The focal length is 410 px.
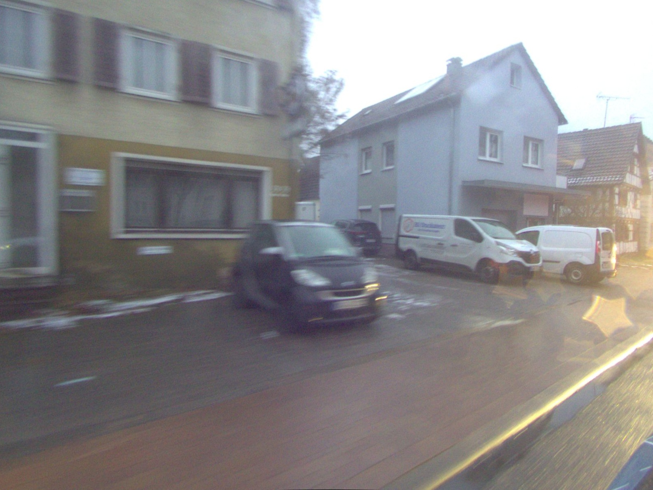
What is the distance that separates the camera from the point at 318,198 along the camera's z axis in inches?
1010

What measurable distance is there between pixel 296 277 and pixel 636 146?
29.0 m

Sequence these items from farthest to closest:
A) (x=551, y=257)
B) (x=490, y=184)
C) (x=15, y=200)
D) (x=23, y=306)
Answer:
(x=490, y=184) > (x=551, y=257) > (x=15, y=200) > (x=23, y=306)

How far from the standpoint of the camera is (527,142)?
17670 mm

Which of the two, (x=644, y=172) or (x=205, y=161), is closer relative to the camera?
(x=205, y=161)

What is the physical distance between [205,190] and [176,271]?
1.86 meters

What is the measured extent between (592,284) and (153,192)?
12471 millimetres

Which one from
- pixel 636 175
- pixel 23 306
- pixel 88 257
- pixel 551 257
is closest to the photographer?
pixel 23 306

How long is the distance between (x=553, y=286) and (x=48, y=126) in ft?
40.3

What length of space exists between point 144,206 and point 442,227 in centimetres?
896

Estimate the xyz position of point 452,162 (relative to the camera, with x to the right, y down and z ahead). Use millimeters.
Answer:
(4882, -3081, 15570)

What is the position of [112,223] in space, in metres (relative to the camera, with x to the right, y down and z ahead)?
(-4.16, -0.40, 7.91)

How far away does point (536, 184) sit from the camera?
16177mm

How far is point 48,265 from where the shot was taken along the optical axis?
23.1ft

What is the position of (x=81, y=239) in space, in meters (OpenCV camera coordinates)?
(-4.59, -0.10, 7.67)

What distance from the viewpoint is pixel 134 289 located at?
7.90 metres

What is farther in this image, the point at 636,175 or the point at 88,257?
the point at 636,175

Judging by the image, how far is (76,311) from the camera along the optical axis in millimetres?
6377

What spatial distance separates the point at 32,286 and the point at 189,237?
313 centimetres

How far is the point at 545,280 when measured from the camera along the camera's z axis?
12.5 m

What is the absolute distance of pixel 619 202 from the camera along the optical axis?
2480 centimetres

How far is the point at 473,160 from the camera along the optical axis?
15.7 meters

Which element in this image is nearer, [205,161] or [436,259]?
[205,161]
